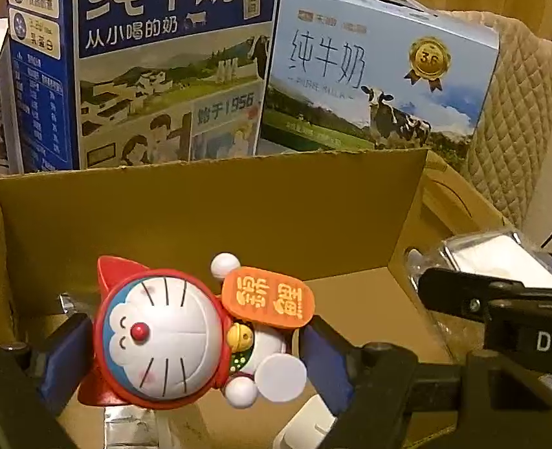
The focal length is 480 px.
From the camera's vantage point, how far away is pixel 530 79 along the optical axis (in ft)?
2.50

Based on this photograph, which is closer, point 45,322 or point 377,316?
point 45,322

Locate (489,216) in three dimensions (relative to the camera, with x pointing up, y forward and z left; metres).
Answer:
(0.005, 0.320, -0.153)

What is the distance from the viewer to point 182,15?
0.32 m

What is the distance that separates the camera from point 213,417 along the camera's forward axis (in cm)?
29.7

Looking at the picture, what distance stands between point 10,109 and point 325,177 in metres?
0.24

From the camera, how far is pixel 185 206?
31.6cm

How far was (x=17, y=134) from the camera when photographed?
1.078 feet

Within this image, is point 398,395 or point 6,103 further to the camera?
point 6,103

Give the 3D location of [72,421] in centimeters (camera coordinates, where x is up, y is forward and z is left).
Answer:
(-12.7, 26.9, 12.5)

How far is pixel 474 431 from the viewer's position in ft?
0.22

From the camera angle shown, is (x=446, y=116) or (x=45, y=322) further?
(x=446, y=116)

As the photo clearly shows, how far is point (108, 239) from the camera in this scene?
30.7 cm

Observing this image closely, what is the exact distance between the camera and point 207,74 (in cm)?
37.8

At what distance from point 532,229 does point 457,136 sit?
58.6 centimetres

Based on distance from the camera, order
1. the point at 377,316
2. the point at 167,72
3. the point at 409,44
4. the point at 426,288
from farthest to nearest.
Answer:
the point at 409,44
the point at 377,316
the point at 167,72
the point at 426,288

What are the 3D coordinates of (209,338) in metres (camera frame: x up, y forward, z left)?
(-0.031, 0.129, 0.018)

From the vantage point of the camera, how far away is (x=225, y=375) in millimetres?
136

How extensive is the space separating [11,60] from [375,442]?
1.178 ft

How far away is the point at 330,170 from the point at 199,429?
197 millimetres

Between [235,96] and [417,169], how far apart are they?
17.2 cm

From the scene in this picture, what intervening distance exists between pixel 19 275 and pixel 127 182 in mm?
101

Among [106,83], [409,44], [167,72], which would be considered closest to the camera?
[106,83]
